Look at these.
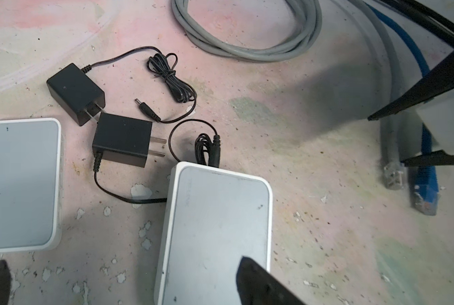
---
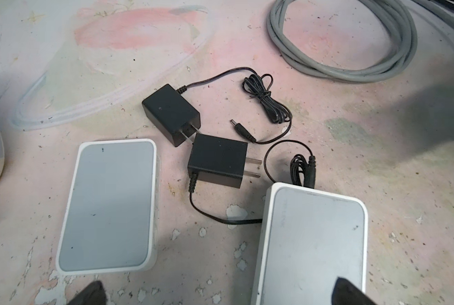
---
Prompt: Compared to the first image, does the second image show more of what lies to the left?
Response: yes

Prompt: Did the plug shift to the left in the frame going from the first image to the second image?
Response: no

